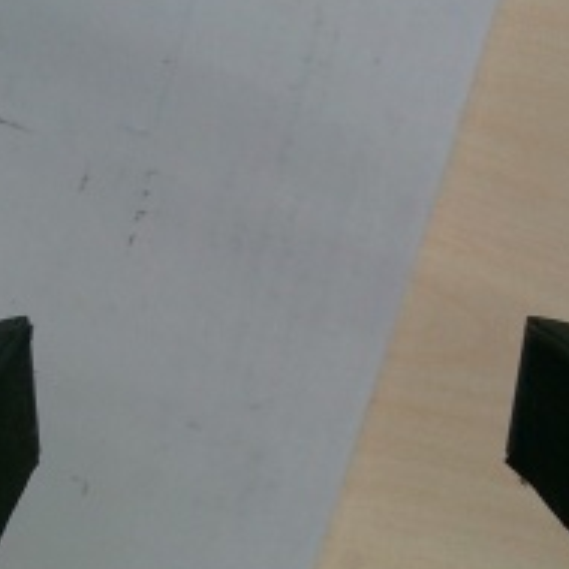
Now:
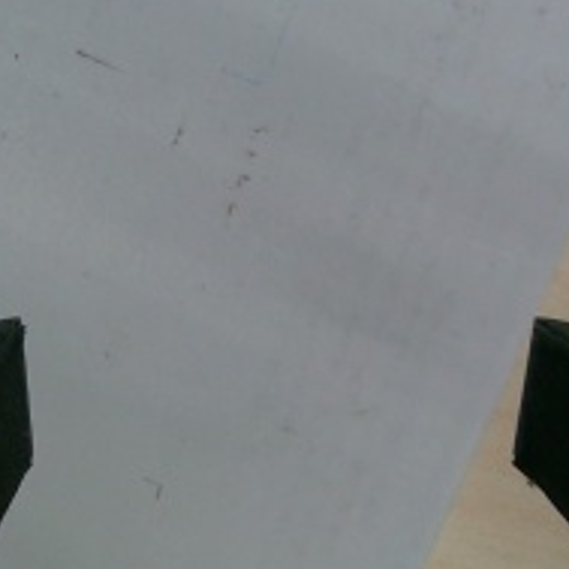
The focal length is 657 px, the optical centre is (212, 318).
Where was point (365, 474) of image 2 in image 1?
[264, 460]
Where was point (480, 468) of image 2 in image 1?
[370, 451]
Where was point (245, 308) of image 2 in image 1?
[149, 323]
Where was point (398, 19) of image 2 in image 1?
[260, 75]
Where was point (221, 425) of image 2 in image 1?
[136, 426]
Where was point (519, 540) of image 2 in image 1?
[413, 515]
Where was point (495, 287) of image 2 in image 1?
[361, 291]
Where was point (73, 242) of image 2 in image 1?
[1, 276]
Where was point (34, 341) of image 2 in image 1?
out of view
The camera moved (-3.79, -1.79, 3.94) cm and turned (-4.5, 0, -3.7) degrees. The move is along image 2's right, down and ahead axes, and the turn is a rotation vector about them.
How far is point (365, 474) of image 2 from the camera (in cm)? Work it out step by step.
Match in image 1: (264, 460)
Lens distortion: small
Corrected for the turn = (264, 460) rotated by (4.5, 0, 3.7) degrees = (256, 410)
Parallax in x = 256 - 365 = -109 px
Pixels from centre = 256 - 212 = 44 px
Depth = (focal length * move right - pixels from centre * move ahead) / parallax = (657 * (-3.79) - 44 * 3.94) / (-109) = (-2490.03 - 173.36) / (-109) = -2663.39 / (-109) = 24.4 cm
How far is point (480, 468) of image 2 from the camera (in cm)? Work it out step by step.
Match in image 1: (370, 451)
Lens distortion: small
Corrected for the turn = (370, 451) rotated by (4.5, 0, 3.7) degrees = (361, 408)
Parallax in x = 361 - 480 = -119 px
Pixels from centre = 361 - 212 = 149 px
Depth = (focal length * move right - pixels from centre * move ahead) / parallax = (657 * (-3.79) - 149 * 3.94) / (-119) = (-2490.03 - 587.06) / (-119) = -3077.09 / (-119) = 25.9 cm
